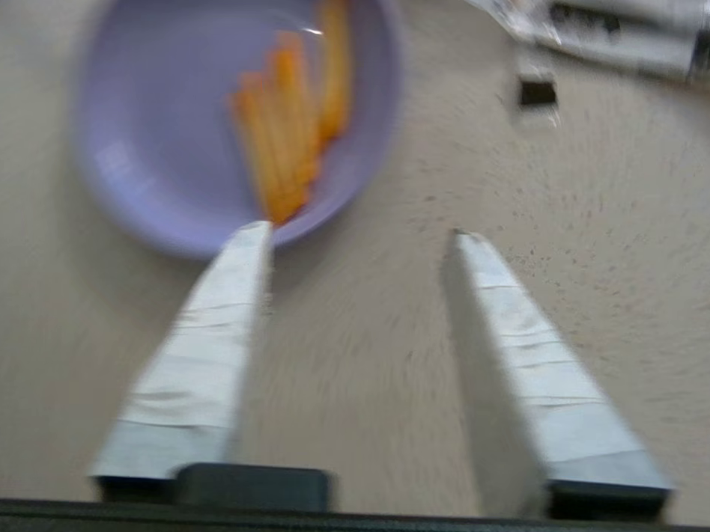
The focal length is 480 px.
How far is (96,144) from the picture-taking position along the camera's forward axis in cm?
28.0

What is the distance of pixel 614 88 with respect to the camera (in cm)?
27.1

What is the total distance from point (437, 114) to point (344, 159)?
0.058 metres

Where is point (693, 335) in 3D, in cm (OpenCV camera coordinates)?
(17.6, 3.7, 26.7)

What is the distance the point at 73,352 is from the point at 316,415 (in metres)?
0.163

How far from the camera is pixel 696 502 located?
263 mm

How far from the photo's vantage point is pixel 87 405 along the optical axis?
0.295 m

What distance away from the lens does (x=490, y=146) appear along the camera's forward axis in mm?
278

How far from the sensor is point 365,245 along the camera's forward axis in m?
0.283

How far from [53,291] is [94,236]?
47 mm

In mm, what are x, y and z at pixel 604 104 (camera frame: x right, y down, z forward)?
(134, -87, 272)

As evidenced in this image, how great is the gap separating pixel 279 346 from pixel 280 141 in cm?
12.3

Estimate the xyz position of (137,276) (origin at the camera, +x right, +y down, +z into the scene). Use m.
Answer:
(-0.138, 0.007, 0.294)

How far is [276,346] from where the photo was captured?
0.284 m

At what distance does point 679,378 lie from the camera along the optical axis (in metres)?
0.267

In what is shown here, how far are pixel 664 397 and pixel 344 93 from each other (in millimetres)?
242

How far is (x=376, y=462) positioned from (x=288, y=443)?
0.170ft

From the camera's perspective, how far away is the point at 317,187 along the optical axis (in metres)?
0.286
